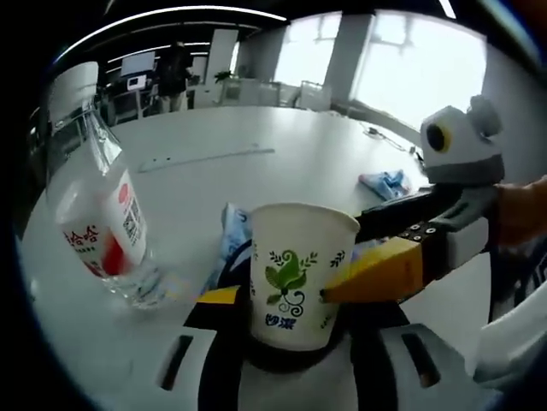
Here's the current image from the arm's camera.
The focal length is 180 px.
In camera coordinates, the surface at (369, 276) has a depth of 7.4 centimetres.
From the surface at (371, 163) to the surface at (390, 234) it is 39.0 centimetres.
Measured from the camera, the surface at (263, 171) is 31.1 centimetres away.
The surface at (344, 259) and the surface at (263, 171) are 24.9 centimetres apart.
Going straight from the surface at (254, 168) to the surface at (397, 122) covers 225.8 centimetres.
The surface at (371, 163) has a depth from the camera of 47.9 centimetres.
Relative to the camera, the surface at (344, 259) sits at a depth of 9.6 centimetres.
